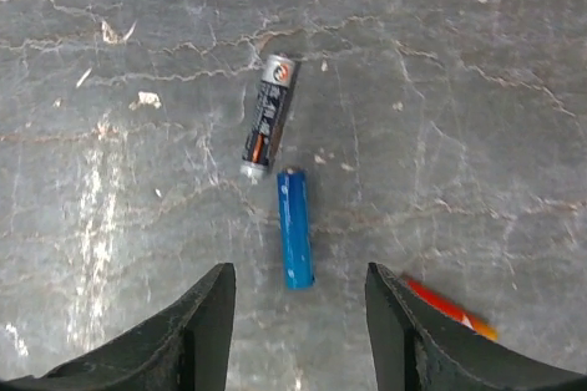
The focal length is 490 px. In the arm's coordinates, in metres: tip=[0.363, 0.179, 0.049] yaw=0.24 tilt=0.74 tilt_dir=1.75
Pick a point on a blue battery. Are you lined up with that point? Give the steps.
Blue battery: at (297, 229)
Spot straight below the gripper: (294, 255)
Gap right in the image ≈ 0.001 m
Gap up in the image ≈ 0.009 m
Image right, in the arm's axes = (cos(yaw), sin(yaw)) = (cos(0.24), sin(0.24)) = (0.971, 0.238)
Image up, in the arm's axes = (-sin(yaw), cos(yaw)) = (-0.238, 0.971)
Move = gap right × image right + gap up × image up = 0.001 × (0.971, 0.238) + 0.009 × (-0.238, 0.971) = (-0.001, 0.009) m
Target = tip + move = (0.363, 0.179) + (-0.001, 0.009) = (0.362, 0.188) m
Distance to move = √((-0.001)² + 0.009²) = 0.009 m
Lined up (within 0.02 m)? 0.009 < 0.02, so yes
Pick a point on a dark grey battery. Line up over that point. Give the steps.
Dark grey battery: at (268, 117)
Spot straight below the gripper: (294, 255)
Gap right in the image ≈ -0.009 m
Gap up in the image ≈ 0.048 m
Image right, in the arm's axes = (cos(yaw), sin(yaw)) = (cos(0.24), sin(0.24)) = (0.971, 0.238)
Image up, in the arm's axes = (-sin(yaw), cos(yaw)) = (-0.238, 0.971)
Move = gap right × image right + gap up × image up = -0.009 × (0.971, 0.238) + 0.048 × (-0.238, 0.971) = (-0.020, 0.044) m
Target = tip + move = (0.363, 0.179) + (-0.020, 0.044) = (0.343, 0.223) m
Distance to move = √((-0.020)² + 0.044²) = 0.048 m
Lined up before moving (within 0.02 m)? 0.048 ≥ 0.02, so no
